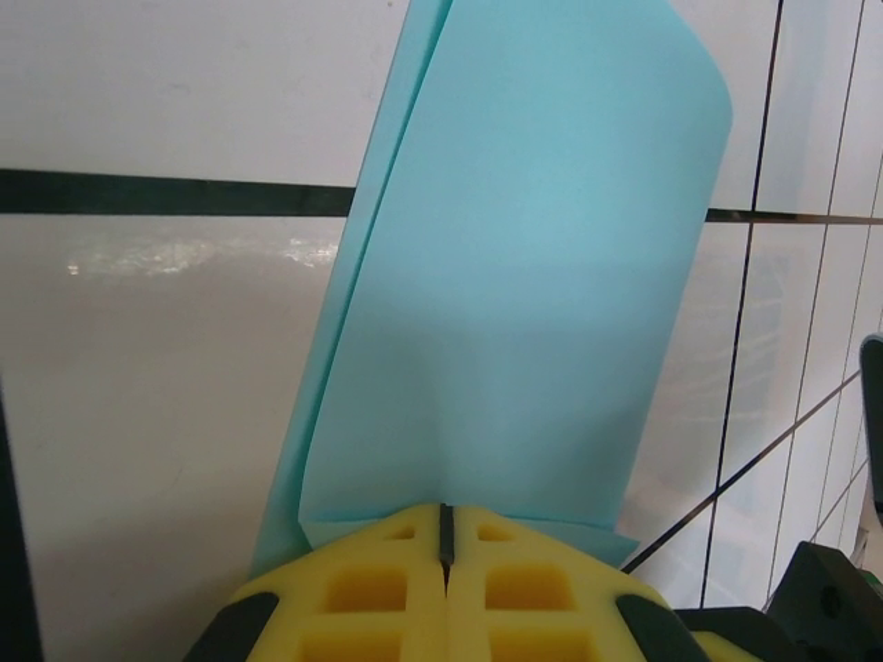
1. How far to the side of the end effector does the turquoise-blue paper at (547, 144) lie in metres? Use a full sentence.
I need to move sideways to line up with the turquoise-blue paper at (547, 144), and the move is 0.018 m to the right.
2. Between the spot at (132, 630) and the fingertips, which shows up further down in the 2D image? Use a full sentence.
In the 2D image, the spot at (132, 630) appears further down.
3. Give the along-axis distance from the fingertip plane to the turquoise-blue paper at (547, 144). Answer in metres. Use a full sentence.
Along the gripper's pointing direction, the turquoise-blue paper at (547, 144) lies ahead of the fingertips by 0.036 m.
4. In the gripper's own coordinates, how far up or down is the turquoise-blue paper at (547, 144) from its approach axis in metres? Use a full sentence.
From the hand camera's perspective, the turquoise-blue paper at (547, 144) is offset from the gripper centerline by 0.059 m up.
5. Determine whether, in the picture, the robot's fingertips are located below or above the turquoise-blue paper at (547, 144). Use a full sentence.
In the picture, the robot's fingertips are below the turquoise-blue paper at (547, 144).
